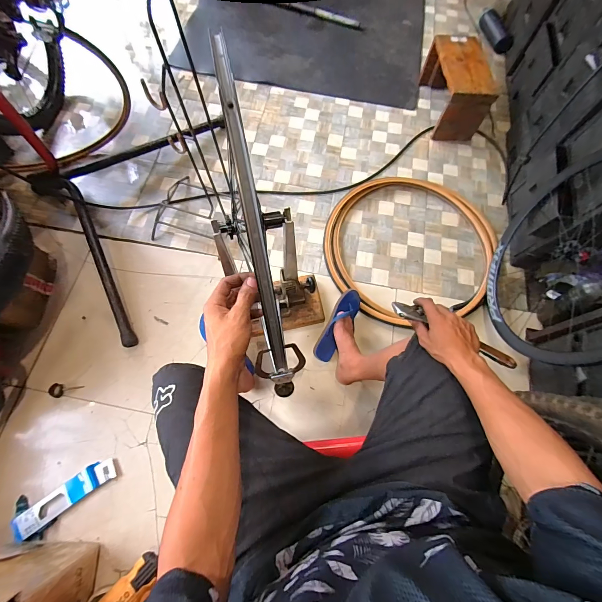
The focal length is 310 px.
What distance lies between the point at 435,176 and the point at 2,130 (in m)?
1.792

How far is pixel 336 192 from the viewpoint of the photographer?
1.353 meters

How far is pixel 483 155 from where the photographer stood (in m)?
1.439

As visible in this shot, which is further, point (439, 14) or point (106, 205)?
point (439, 14)

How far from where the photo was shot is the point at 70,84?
159.1 cm

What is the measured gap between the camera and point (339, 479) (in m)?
0.483

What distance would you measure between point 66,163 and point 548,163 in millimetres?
1855

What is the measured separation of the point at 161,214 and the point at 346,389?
0.958 meters

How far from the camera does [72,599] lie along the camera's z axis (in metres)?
0.760

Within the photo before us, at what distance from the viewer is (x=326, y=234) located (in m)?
1.248

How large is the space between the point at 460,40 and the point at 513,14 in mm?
707

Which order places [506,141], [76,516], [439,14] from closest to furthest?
[76,516] < [506,141] < [439,14]

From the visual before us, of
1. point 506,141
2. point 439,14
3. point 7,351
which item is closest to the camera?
point 7,351

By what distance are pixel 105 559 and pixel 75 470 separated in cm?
25.8

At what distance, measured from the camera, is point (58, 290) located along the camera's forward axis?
1156 millimetres

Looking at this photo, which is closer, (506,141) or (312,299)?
(312,299)

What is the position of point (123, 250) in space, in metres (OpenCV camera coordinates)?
(-0.683, -0.192, 1.209)

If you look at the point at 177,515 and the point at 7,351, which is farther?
the point at 7,351

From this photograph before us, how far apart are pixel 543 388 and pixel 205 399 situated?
1.109 m

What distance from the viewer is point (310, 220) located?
130.1 centimetres

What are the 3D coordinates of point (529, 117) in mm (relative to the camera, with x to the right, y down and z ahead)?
(984, -789, 1355)

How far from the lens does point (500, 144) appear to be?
148.9cm

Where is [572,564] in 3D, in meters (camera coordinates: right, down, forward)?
(0.230, 0.223, 0.266)
